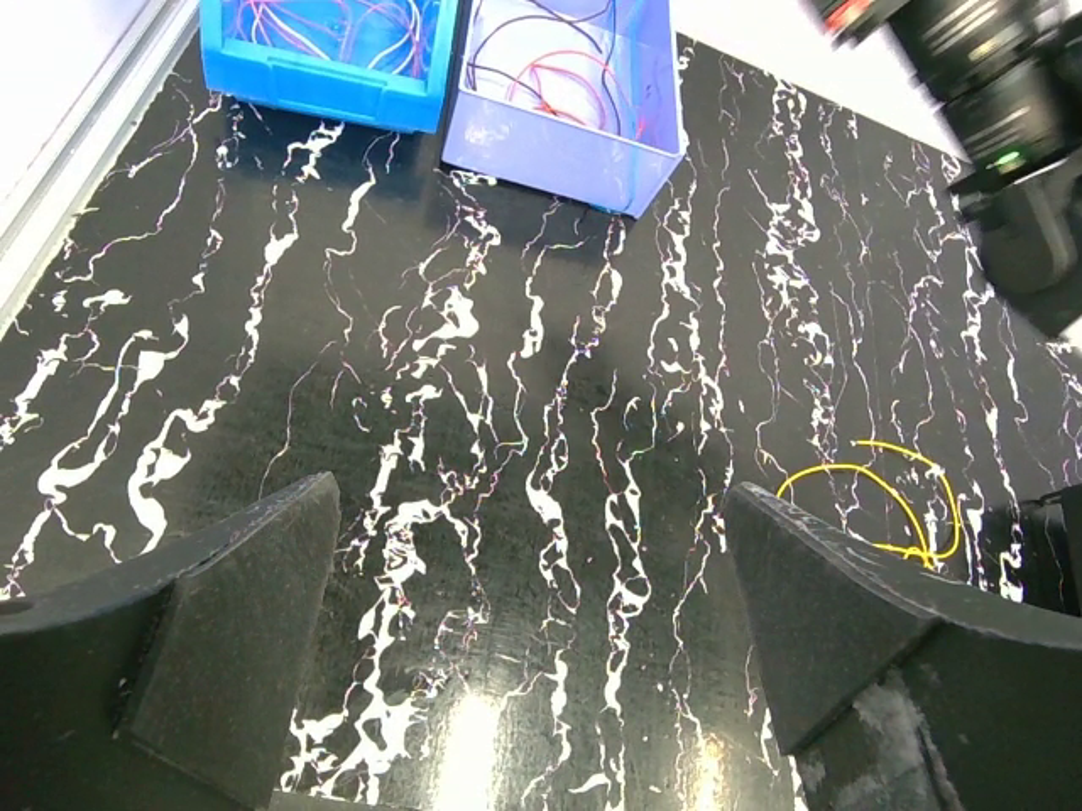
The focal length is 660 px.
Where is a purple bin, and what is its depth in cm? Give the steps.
Position in the image: (568, 83)
Edge pixels: (460, 71), (681, 114)
Size in pixels = sqrt((681 - 460)^2 + (114 - 71)^2) = 225 px
Actual size ≈ 18.2 cm
Distance = focal length * actual size / size in pixels = 660 * 18.2 / 225 = 53.4 cm
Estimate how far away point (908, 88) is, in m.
0.683
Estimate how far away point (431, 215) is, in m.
0.477
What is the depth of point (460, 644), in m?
0.367
